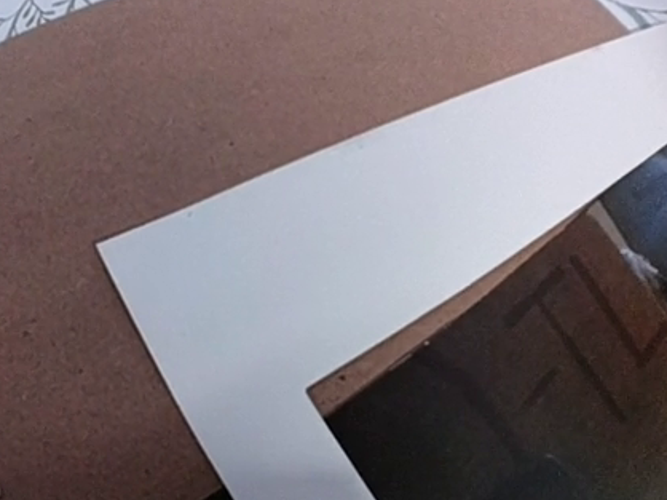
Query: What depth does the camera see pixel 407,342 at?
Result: Roughly 12.6 centimetres.
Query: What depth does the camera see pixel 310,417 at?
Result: Roughly 11.2 centimetres.
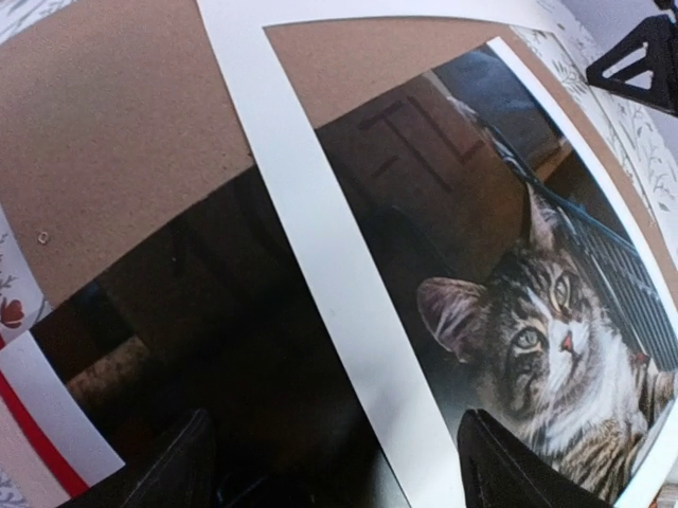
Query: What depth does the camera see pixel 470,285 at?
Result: Roughly 13.7 centimetres.
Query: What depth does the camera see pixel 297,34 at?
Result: Roughly 14.7 centimetres.
